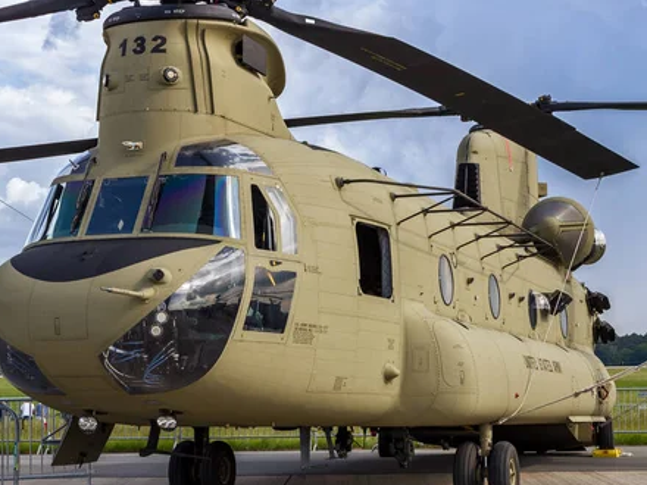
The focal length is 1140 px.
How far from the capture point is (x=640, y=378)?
219ft

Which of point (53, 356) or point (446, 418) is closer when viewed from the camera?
point (53, 356)

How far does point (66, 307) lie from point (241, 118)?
2989 mm

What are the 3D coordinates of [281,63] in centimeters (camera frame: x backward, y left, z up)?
(-1153, 43, 182)

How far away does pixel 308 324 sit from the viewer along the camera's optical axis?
9436 mm

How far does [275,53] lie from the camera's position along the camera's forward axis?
11414mm

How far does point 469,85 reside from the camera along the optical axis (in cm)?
1066

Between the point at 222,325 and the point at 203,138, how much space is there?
2.08 metres

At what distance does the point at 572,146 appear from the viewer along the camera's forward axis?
11876 mm

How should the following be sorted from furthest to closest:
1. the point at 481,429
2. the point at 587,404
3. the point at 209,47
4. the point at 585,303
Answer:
the point at 585,303 → the point at 587,404 → the point at 481,429 → the point at 209,47

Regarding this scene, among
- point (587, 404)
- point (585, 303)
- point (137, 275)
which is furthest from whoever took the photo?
point (585, 303)

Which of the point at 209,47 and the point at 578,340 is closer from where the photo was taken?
the point at 209,47

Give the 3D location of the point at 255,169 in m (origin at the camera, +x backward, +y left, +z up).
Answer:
(-9.70, 0.59, 0.62)

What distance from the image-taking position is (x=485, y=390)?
37.8 ft

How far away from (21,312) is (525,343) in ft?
23.3

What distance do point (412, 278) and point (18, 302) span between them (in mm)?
4166

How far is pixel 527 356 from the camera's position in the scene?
13317 millimetres

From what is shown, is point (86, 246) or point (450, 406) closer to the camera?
point (86, 246)

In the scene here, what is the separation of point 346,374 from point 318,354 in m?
0.45

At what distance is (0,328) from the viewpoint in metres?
8.86

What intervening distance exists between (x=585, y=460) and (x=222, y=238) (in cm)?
1040

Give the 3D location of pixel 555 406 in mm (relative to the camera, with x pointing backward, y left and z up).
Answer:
(-14104, -2852, -2020)

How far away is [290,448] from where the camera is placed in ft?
70.4
